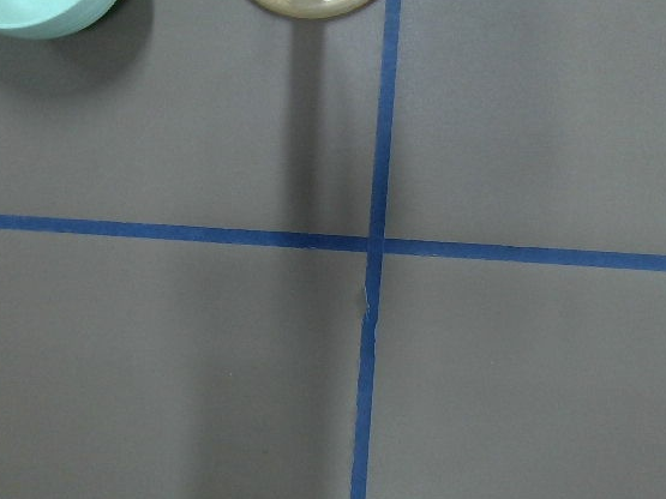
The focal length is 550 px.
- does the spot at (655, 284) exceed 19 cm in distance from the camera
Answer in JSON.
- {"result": true}
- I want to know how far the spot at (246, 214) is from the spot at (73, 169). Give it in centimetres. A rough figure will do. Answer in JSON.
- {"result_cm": 13}
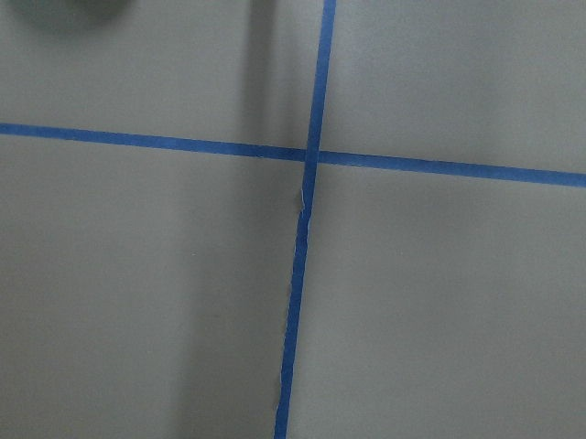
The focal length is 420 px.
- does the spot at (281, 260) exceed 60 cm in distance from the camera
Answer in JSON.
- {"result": false}
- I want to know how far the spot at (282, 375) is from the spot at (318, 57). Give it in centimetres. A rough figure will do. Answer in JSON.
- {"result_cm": 26}
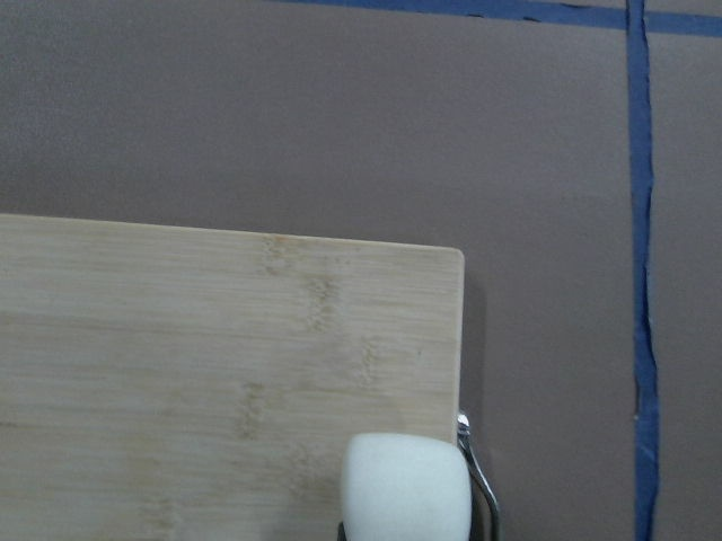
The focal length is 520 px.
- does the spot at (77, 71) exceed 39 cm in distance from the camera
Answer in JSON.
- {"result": false}
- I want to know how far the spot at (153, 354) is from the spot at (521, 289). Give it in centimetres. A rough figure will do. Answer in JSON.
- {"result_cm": 14}
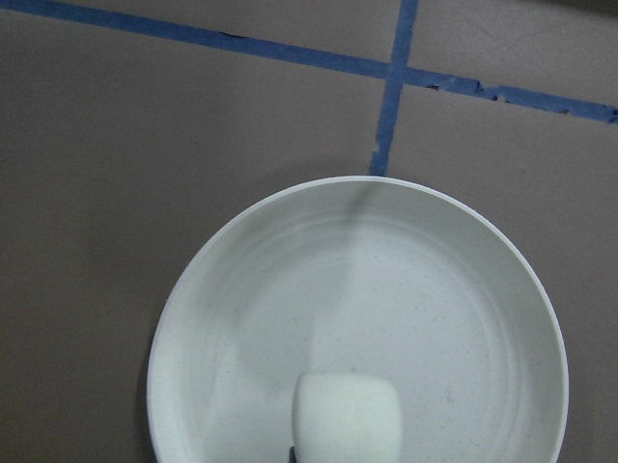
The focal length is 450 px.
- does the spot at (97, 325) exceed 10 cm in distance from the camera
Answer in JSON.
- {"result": true}
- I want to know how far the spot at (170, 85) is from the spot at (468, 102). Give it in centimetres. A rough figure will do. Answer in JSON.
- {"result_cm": 17}
